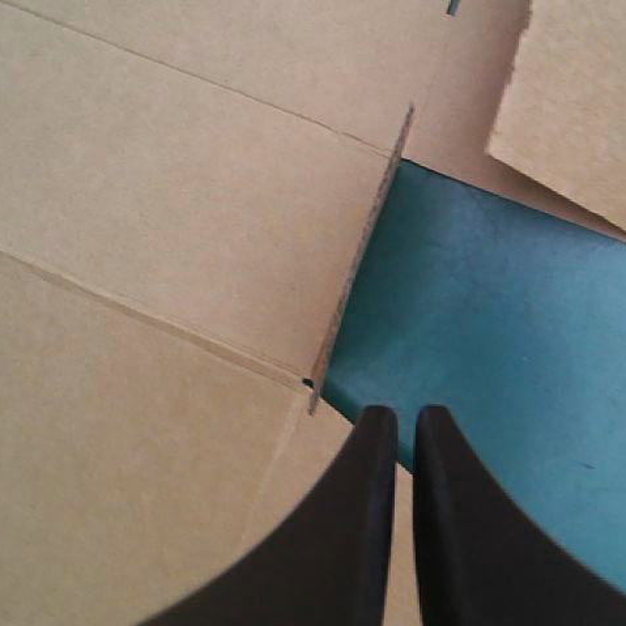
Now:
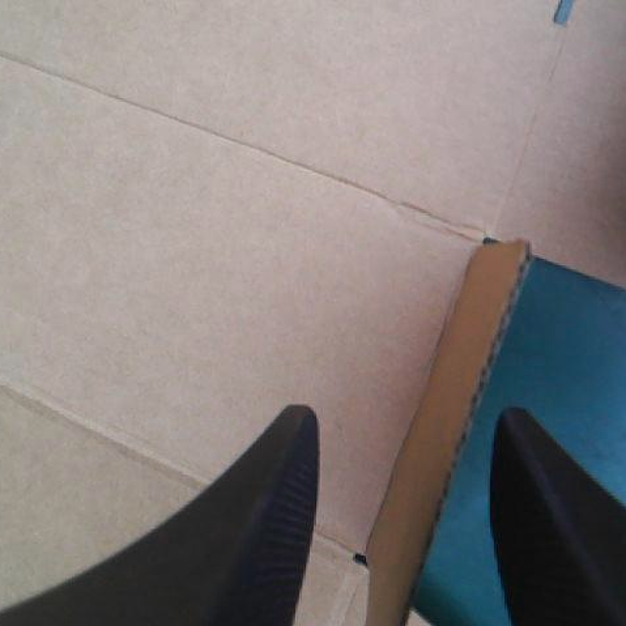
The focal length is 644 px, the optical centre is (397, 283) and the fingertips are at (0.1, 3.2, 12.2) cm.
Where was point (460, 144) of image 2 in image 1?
[384, 92]
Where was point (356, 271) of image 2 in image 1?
[308, 179]
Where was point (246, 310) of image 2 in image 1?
[225, 207]
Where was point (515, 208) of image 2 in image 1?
[420, 137]
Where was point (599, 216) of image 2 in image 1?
[474, 141]
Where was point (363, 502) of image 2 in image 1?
[310, 341]
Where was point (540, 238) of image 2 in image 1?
[436, 158]
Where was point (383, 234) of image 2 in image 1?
[328, 154]
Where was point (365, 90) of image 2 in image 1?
[318, 53]
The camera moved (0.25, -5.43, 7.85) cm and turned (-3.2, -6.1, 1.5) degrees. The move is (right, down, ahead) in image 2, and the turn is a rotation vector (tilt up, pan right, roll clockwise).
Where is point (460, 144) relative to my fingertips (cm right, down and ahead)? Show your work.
Match in image 1: (384, 92)
Lens distortion: small
Without the rotation = (384, 92) rotated by (3.2, 6.1, -1.5) degrees = (448, 51)
Disparity in y = 51 − 144 = -93 px
Pixels from centre = 51 − 283 = -232 px
Depth = (focal length × move down − pixels from centre × move ahead) / disparity = (644 × (-5.43) − (-232) × 7.85) / (-93) = (-3496.92 − (-1821.2)) / (-93) = -1675.72 / (-93) = 18.0 cm
Right of the camera = (x − centre x) × depth / focal length = (460 − 397) × 18.0 / 644 = 1.8 cm
Down from the camera = (y − centre y) × depth / focal length = (144 − 283) × 18.0 / 644 = -3.9 cm
Offset = (right, down, depth) − fingertips = (1.8, -3.9, 18.0) − (0.1, 3.2, 12.2) = (1.7, -7.1, 5.8) cm
Between the fingers? no
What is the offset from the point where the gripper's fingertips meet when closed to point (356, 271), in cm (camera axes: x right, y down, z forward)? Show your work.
Match in image 1: (308, 179)
Lens distortion: small
Without the rotation = (308, 179) rotated by (3.2, 6.1, -1.5) degrees = (373, 144)
Disparity in y = 144 − 271 = -127 px
Pixels from centre = 144 − 283 = -139 px
Depth = (focal length × move down − pixels from centre × move ahead) / disparity = (644 × (-5.43) − (-139) × 7.85) / (-127) = (-3496.92 − (-1091.15)) / (-127) = -2405.77 / (-127) = 18.9 cm
Right of the camera = (x − centre x) × depth / focal length = (356 − 397) × 18.9 / 644 = -1.2 cm
Down from the camera = (y − centre y) × depth / focal length = (271 − 283) × 18.9 / 644 = -0.4 cm
Offset = (right, down, depth) − fingertips = (-1.2, -0.4, 18.9) − (0.1, 3.2, 12.2) = (-1.3, -3.6, 6.7) cm
Between the fingers? no
